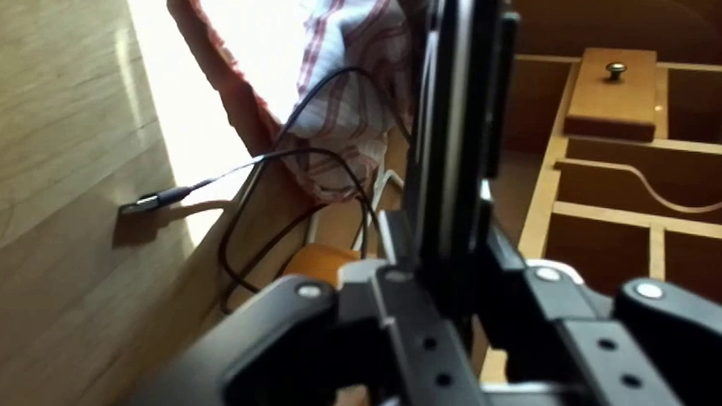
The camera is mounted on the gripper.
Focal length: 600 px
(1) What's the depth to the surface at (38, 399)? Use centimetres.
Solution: 23.9 cm
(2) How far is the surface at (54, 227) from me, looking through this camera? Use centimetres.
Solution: 23.3 cm
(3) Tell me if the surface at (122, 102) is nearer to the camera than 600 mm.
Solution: Yep
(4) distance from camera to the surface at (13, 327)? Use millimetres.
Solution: 223 mm
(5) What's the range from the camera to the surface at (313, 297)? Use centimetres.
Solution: 11.7 cm
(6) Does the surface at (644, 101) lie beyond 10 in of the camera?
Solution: Yep
